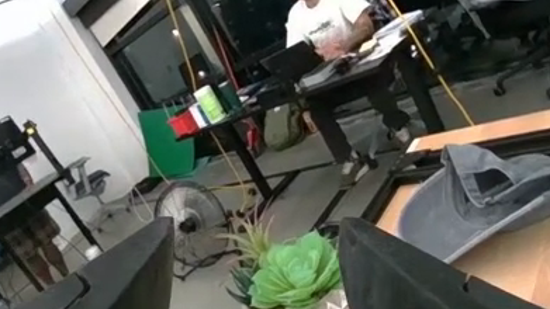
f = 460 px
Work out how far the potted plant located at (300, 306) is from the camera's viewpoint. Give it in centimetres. 43.6 centimetres
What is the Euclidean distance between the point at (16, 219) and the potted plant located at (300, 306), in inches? 123.3 inches
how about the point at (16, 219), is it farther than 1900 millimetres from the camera Yes
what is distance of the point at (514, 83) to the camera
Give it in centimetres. 323.2 centimetres
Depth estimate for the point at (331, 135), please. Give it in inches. 113.7 inches
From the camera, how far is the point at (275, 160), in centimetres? 427.8 centimetres
